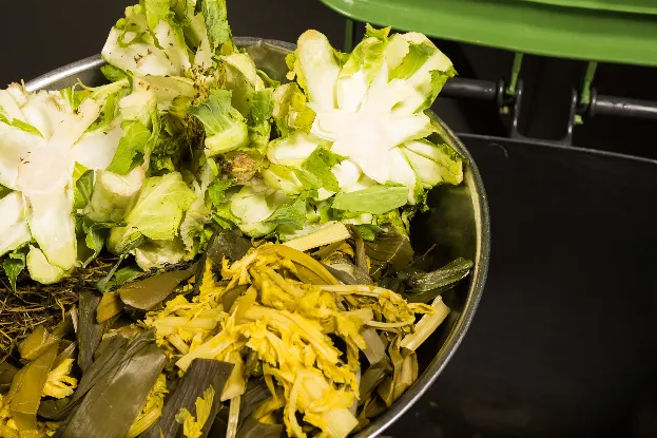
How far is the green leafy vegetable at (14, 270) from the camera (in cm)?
66.3
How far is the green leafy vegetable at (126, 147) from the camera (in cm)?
63.0
